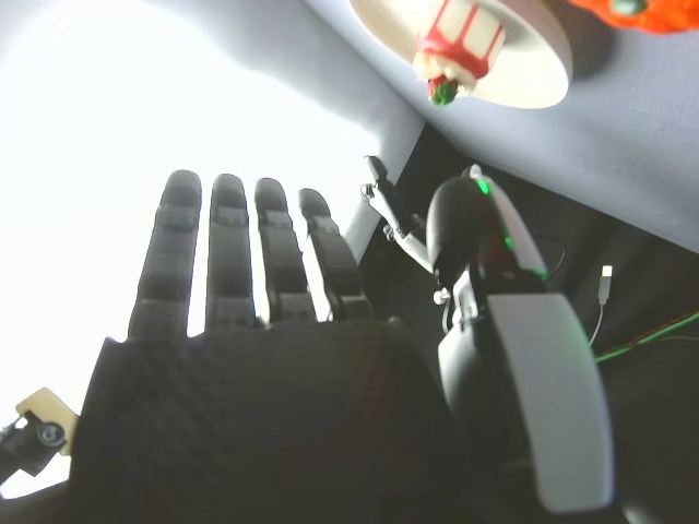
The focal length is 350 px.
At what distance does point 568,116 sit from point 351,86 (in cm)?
28.1

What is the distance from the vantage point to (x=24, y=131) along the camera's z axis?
29.0 cm

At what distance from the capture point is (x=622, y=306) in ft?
2.656

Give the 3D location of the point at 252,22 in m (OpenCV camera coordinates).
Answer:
(-0.107, -0.281, 0.365)

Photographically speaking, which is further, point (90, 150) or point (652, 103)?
point (90, 150)

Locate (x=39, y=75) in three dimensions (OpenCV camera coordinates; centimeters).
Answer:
(-27.0, -17.8, 28.1)

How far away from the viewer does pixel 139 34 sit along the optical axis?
1.024ft

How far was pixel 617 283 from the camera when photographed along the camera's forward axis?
82.5cm

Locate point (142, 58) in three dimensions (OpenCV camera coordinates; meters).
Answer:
(-0.203, -0.217, 0.324)

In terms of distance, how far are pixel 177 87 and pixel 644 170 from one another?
494 mm

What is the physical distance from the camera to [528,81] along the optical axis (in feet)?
0.838

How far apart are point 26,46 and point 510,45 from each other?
38.6 centimetres

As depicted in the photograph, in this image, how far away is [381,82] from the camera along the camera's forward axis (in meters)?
0.498

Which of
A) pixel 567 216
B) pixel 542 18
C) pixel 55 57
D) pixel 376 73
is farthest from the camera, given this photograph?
pixel 567 216

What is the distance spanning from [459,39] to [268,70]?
0.264m

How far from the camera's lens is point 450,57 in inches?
8.68

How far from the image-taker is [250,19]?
1.188 feet

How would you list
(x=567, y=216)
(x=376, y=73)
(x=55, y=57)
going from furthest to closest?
(x=567, y=216)
(x=376, y=73)
(x=55, y=57)

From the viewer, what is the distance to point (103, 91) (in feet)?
1.035

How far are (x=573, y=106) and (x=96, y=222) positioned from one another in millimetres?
481

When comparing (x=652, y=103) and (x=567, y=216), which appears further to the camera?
(x=567, y=216)

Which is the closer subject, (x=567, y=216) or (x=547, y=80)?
(x=547, y=80)

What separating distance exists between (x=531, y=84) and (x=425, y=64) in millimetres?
89
